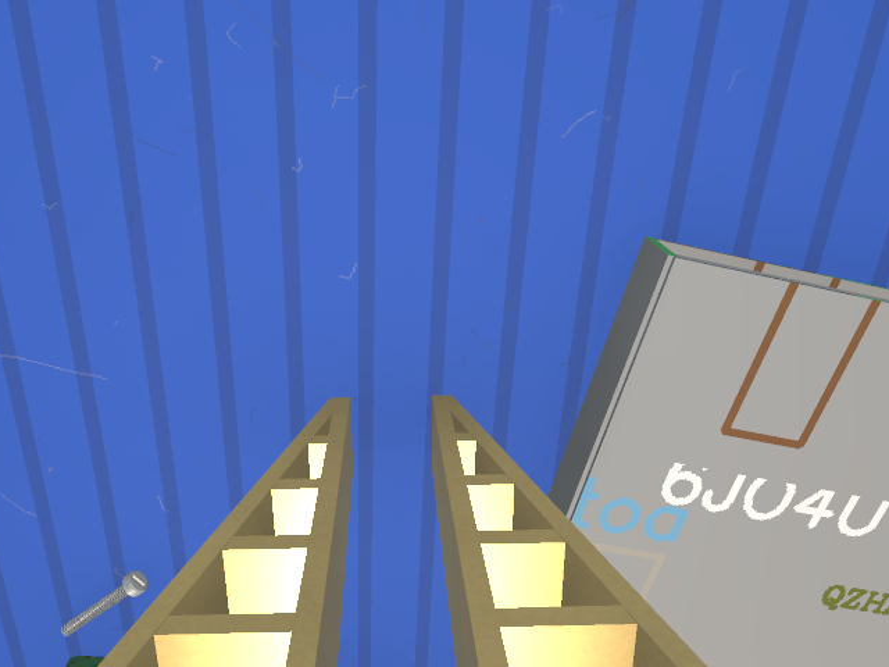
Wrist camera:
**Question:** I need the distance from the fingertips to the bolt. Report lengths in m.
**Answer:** 0.075

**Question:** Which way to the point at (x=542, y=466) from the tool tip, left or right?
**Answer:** right

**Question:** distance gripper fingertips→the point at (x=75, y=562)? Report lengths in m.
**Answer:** 0.085

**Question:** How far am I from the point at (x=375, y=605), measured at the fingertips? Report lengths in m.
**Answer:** 0.053

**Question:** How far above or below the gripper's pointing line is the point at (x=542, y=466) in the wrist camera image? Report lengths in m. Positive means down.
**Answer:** 0.011

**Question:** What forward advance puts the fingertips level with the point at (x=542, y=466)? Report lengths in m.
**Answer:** 0.005

